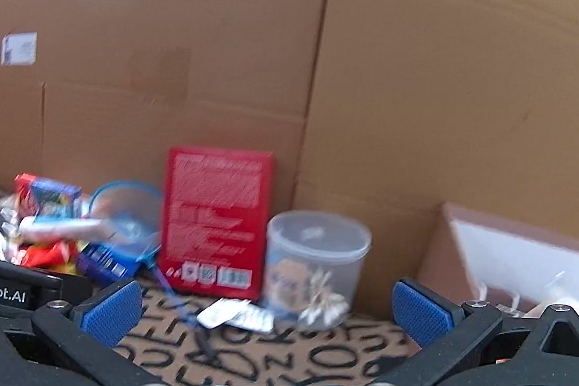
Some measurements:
Prompt: How far off is the white paper at (x=18, y=46) from the box at (x=216, y=201) (centimeters)? Round it.
Response: About 36 cm

Prompt: Planning a pinch grasp on the box at (x=216, y=201): how wide is it (centimeters)? Round it.
Response: About 10 cm

Prompt: depth from camera for the box at (x=216, y=201)
Use centimeters. Round it.
Response: About 36 cm

